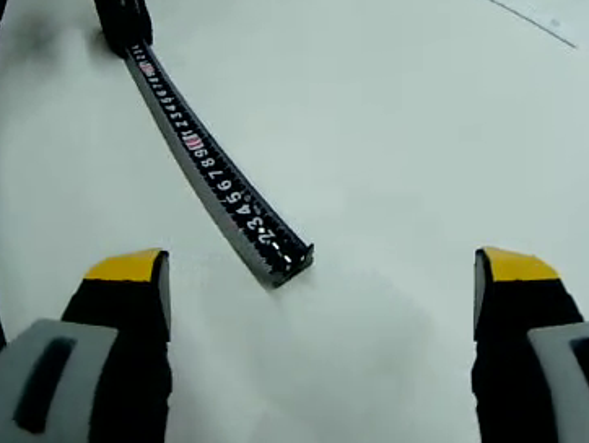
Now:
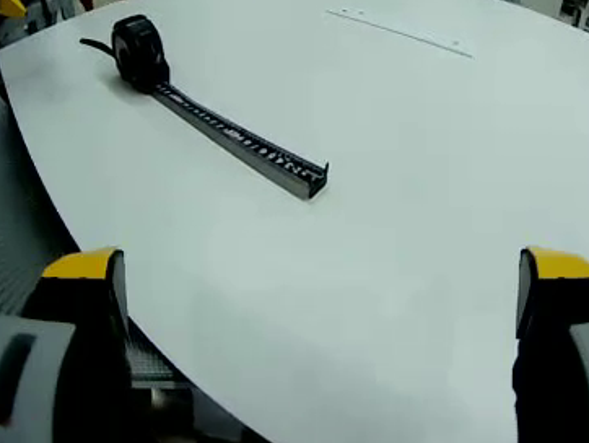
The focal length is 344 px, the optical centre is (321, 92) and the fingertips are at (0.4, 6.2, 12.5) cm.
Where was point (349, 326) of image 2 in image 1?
out of view
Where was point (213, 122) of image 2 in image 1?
[176, 117]
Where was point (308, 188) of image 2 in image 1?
[274, 274]
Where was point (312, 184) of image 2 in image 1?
[283, 269]
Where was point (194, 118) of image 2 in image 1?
[157, 104]
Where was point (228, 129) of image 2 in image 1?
[191, 132]
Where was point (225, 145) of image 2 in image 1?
[182, 159]
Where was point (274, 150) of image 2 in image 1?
[241, 187]
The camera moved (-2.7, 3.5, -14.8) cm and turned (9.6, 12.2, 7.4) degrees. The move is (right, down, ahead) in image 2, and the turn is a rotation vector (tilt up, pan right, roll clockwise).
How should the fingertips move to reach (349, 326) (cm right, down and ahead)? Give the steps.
Match in image 1: out of view, so can't triangulate
Depth: about 18.0 cm
Right of the camera: about 1.7 cm
Down from the camera: about 14.8 cm
Offset = (right, down, depth) - fingertips = (1.7, 14.8, 18.0) - (0.4, 6.2, 12.5) = (1.3, 8.6, 5.5) cm
Between the fingers? no
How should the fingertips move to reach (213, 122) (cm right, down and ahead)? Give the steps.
Match in image 1: (176, 117)
Lens distortion: small
Without the rotation = (176, 117) rotated by (-9.6, -12.2, -7.4) degrees = (82, 210)
Parallax in x = 82 - 213 = -131 px
Pixels from centre = 82 - 321 = -239 px
Depth = (focal length * move right - pixels from centre * move ahead) / parallax = (344 * (-2.7) - (-239) * (-14.8)) / (-131) = (-928.8 - 3537.2) / (-131) = -4466 / (-131) = 34.1 cm
Right of the camera: about -11.1 cm
Down from the camera: about 3.1 cm
Offset = (right, down, depth) - fingertips = (-11.1, 3.1, 34.1) - (0.4, 6.2, 12.5) = (-11.5, -3.1, 21.6) cm
Between the fingers? no
